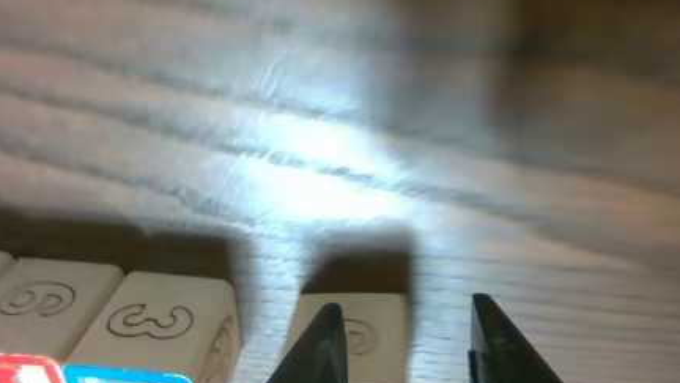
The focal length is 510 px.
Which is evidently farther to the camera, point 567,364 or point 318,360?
point 567,364

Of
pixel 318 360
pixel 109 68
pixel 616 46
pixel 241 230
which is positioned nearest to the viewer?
pixel 318 360

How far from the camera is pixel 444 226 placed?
0.410ft

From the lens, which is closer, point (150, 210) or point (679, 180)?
point (679, 180)

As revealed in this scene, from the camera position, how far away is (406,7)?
0.10m

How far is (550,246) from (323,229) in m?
0.06

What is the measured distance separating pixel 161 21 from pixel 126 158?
3.7 centimetres

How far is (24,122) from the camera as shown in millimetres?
126

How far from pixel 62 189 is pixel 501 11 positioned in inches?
4.50

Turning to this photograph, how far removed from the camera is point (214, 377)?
0.14m

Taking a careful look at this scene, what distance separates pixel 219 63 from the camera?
0.362 ft

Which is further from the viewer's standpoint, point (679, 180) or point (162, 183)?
point (162, 183)

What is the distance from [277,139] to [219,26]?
2.8 centimetres

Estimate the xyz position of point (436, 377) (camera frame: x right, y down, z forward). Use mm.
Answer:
(30, 56, 156)

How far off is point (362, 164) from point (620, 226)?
0.06 meters

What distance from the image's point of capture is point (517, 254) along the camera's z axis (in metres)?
0.13

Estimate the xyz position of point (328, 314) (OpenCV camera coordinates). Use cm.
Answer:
(-0.2, 2.1, 8.9)

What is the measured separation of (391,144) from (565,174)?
41 mm

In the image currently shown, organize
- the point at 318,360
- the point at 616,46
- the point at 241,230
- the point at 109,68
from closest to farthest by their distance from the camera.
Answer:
the point at 318,360
the point at 616,46
the point at 109,68
the point at 241,230

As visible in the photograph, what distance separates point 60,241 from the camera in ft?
0.48

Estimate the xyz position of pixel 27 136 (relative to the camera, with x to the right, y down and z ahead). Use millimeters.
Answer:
(-74, -13, 128)

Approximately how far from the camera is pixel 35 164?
5.23 inches

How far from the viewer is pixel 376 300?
139 millimetres
